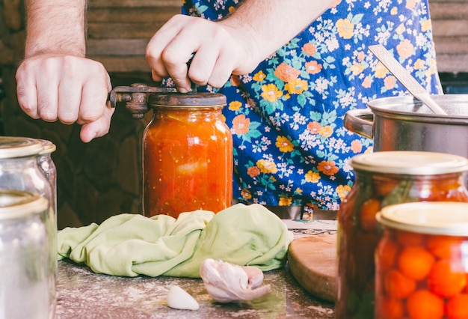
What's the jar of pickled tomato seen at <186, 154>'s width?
about 102 mm
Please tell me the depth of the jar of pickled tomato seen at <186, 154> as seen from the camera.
about 1144 mm
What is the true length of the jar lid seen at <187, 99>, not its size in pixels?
about 87 mm
